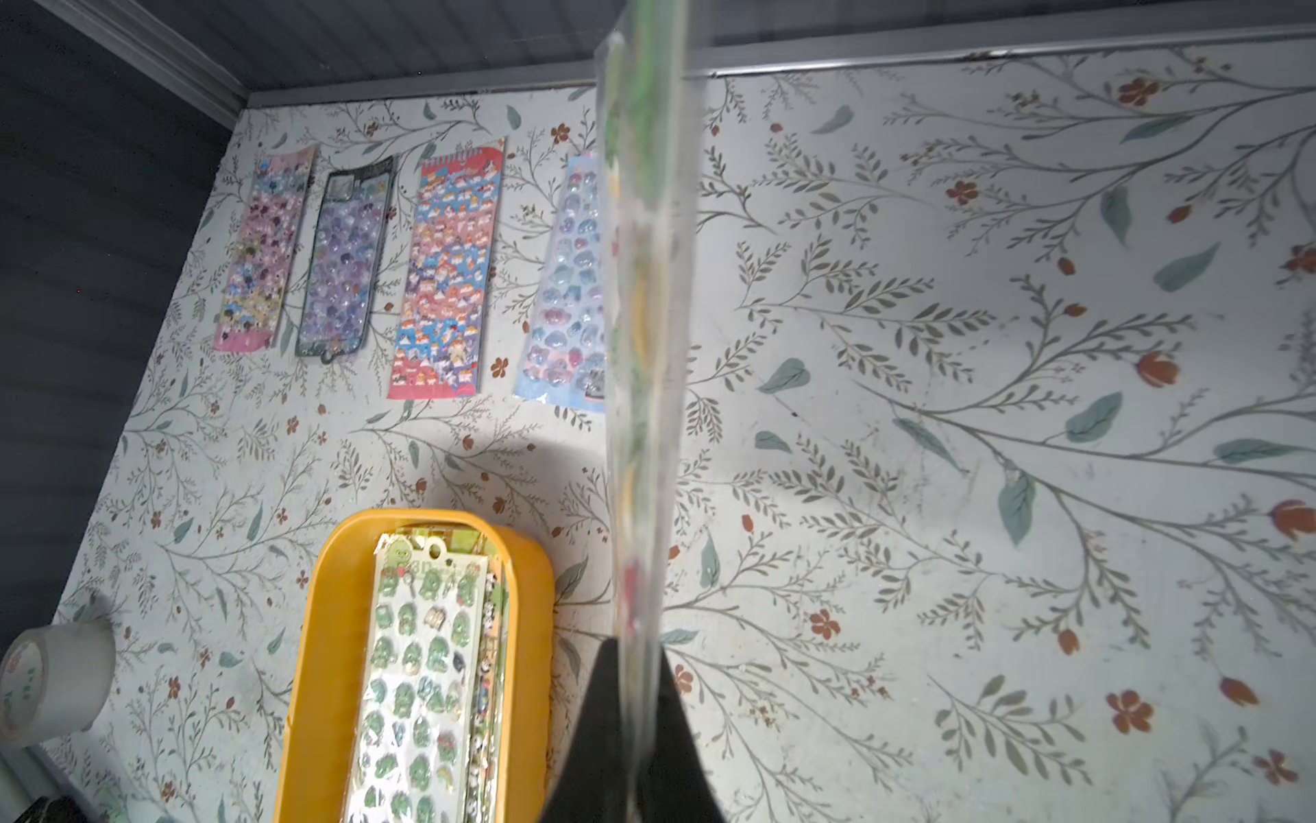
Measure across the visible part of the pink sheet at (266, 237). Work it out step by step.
Physical span ≈ 22.1 cm
Edge pixels: (240, 353), (285, 153)
Span in pixels = √((285 - 240)² + (353 - 153)²) = 205 px
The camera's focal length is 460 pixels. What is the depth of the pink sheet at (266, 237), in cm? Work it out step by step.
Depth = focal length · physical span / span in pixels = 460 · 22.1 / 205 = 49.6 cm
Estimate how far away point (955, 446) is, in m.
0.249
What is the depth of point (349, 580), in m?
0.319
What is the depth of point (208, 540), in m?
0.453
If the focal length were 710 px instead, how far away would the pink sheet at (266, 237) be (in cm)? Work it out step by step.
Depth = focal length · physical span / span in pixels = 710 · 22.1 / 205 = 76.5 cm
